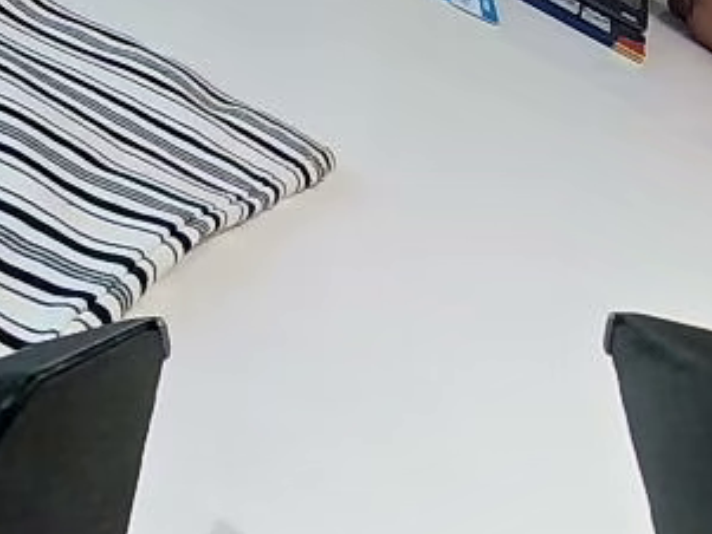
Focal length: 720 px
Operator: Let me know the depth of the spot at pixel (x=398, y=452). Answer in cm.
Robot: 19.5
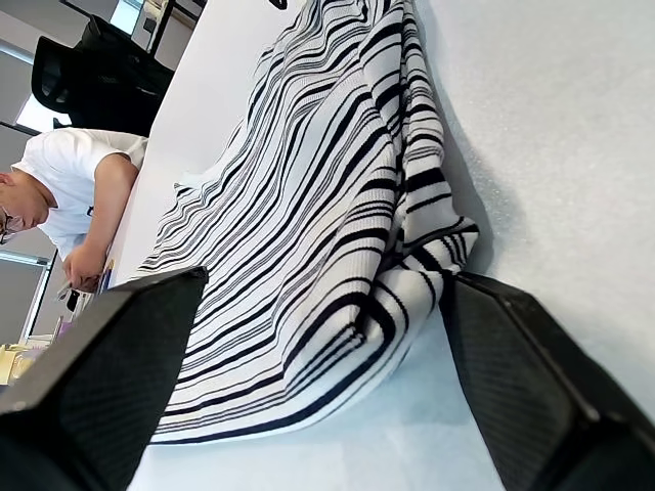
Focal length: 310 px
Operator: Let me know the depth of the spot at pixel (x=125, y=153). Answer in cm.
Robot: 84.9
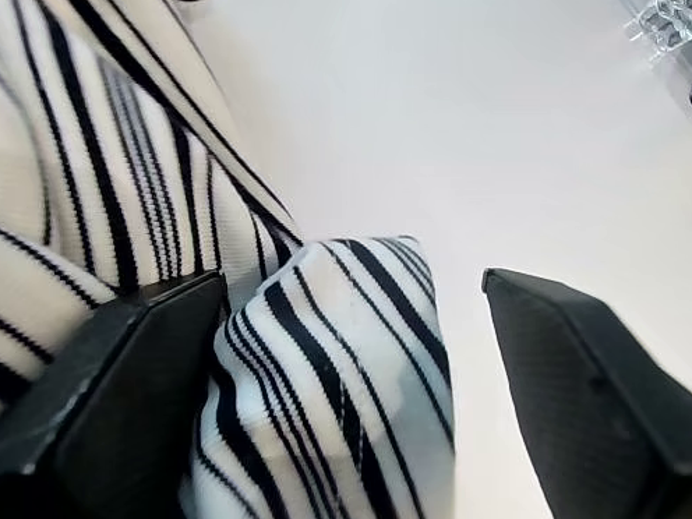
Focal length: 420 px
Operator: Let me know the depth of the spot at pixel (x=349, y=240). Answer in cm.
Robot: 10.2
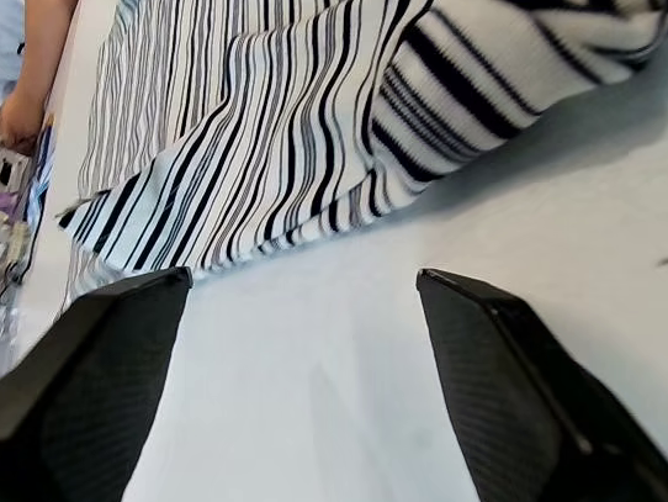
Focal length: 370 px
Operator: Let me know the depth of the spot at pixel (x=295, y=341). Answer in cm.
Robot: 15.7
